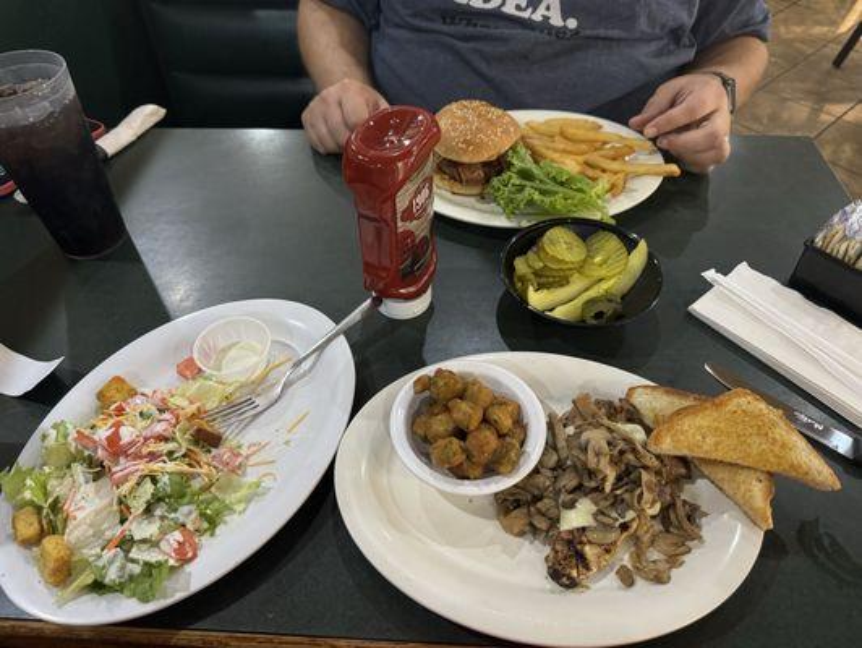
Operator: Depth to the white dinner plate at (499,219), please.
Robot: Estimated at 0.762 m.
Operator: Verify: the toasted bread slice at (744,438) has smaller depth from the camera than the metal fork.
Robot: yes
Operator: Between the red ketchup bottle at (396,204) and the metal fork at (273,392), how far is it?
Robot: Roughly 0.176 m.
